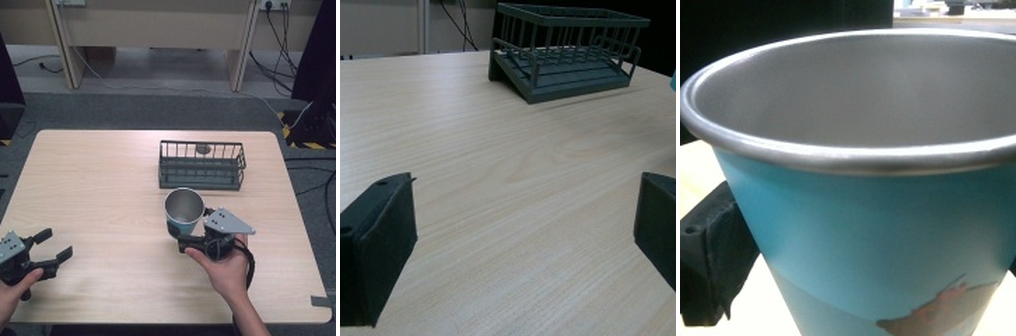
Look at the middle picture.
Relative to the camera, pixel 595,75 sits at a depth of 554 mm.
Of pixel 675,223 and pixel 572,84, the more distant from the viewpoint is pixel 572,84.
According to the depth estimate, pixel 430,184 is 263 mm from the camera.
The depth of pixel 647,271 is 213 mm.
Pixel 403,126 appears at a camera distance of 342 mm.
